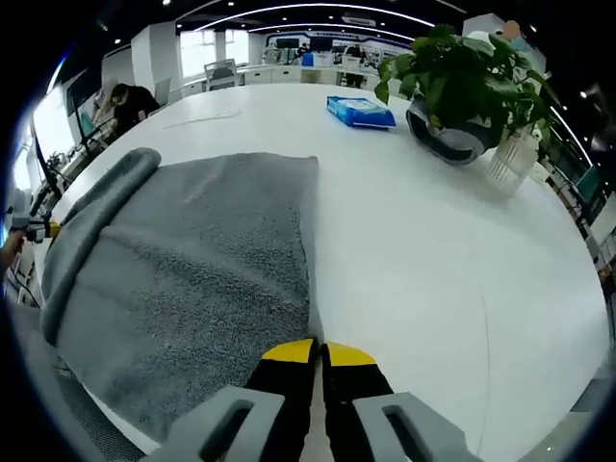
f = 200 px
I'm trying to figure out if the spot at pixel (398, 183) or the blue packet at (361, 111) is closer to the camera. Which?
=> spot at pixel (398, 183)
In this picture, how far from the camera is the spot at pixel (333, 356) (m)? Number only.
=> 0.086
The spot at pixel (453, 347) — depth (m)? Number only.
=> 0.115
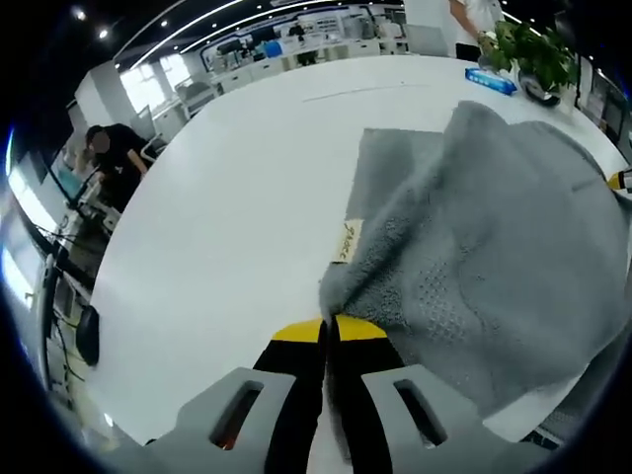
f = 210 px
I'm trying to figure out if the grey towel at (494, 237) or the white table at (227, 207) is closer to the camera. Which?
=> grey towel
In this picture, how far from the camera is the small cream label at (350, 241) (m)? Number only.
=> 0.156
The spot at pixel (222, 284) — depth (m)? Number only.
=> 0.156
